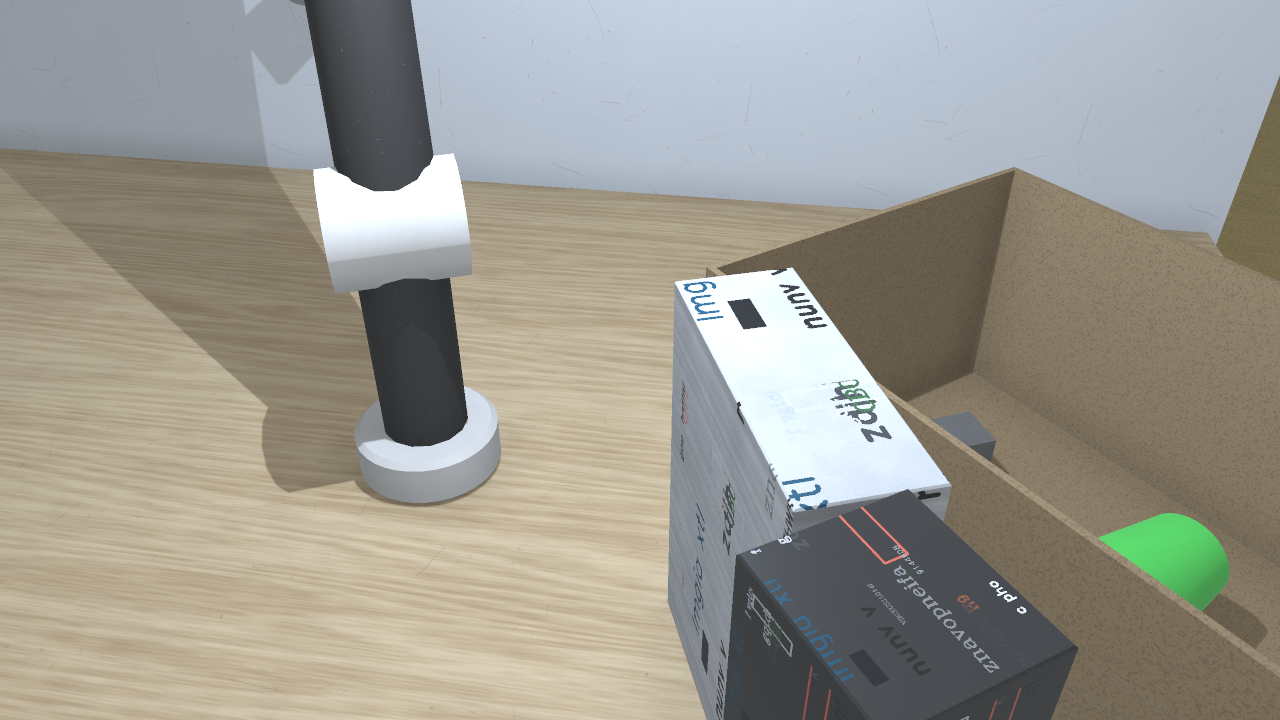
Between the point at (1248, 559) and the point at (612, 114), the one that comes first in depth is the point at (1248, 559).
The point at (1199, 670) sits 14 in from the camera.
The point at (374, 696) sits 21 in from the camera.
